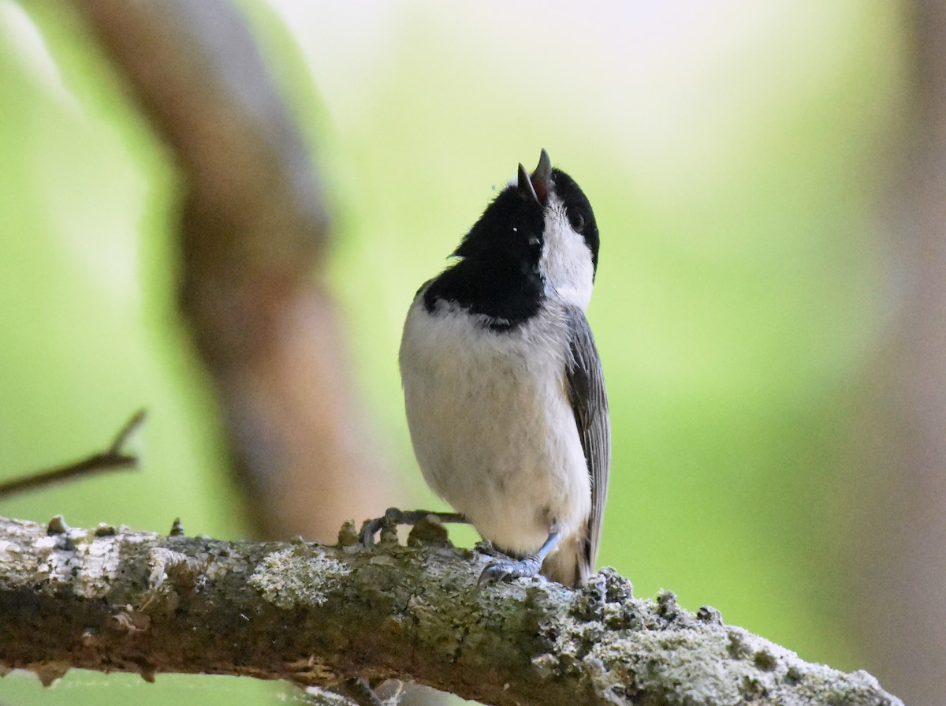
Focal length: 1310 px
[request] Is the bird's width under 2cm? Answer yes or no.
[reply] no
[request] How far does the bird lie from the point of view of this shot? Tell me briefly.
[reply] The estimated depth of the bird from the camera is 29.5cm.
